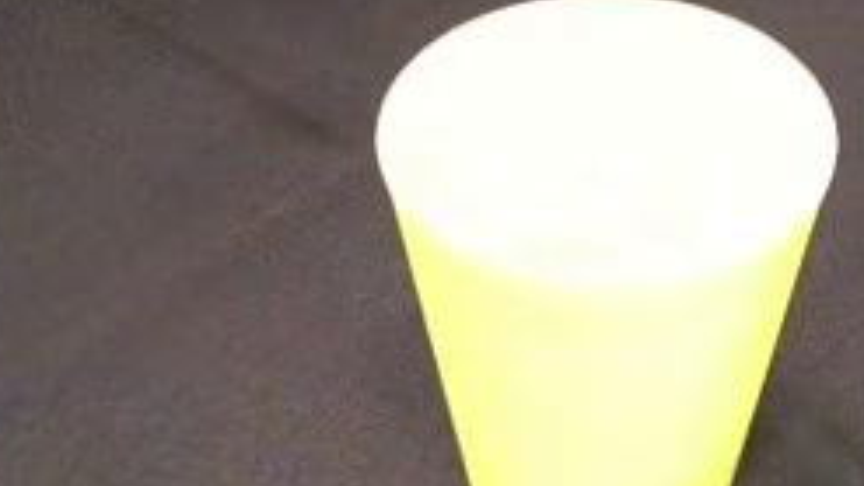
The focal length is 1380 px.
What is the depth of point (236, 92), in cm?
34.3
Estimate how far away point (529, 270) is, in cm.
17.1
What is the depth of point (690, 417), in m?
0.196
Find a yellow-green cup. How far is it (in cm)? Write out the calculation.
Location: (603, 159)
Opposite edges: (401, 220), (773, 341)
Span in the image = √((773 − 401)² + (341 − 220)²) = 391 px
Actual span ≈ 5.6 cm
Distance = focal length × actual span / span in the image = 1380 × 5.6 / 391 = 19.8 cm
